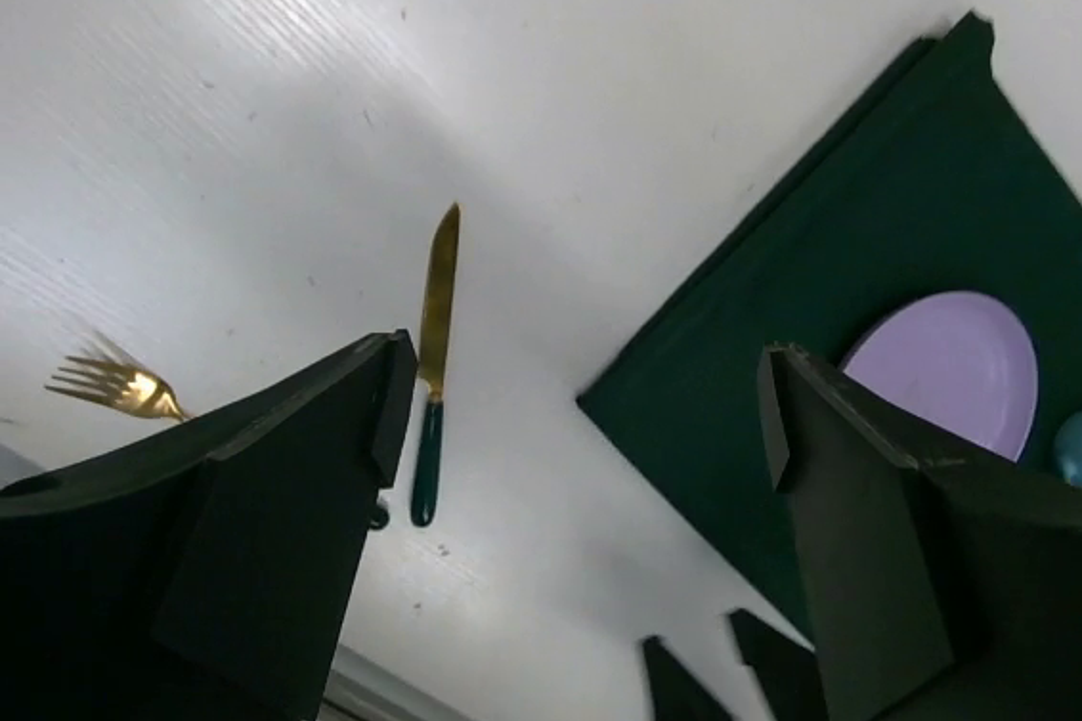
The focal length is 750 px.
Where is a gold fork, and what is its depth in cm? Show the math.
Location: (108, 379)
Endpoints: (115, 410), (130, 359)
Span in the image = √((130 - 115)² + (410 - 359)²) = 53 px
Actual span ≈ 2.8 cm
Depth = focal length · actual span / span in the image = 750 · 2.8 / 53 = 39.6 cm
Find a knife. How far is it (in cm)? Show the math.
Location: (444, 255)
Endpoints: (419, 526), (445, 212)
Span in the image = √((445 - 419)² + (526 - 212)²) = 315 px
Actual span ≈ 19.1 cm
Depth = focal length · actual span / span in the image = 750 · 19.1 / 315 = 45.5 cm
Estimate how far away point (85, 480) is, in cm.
7.7
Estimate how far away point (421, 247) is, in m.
0.42
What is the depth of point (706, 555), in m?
0.54
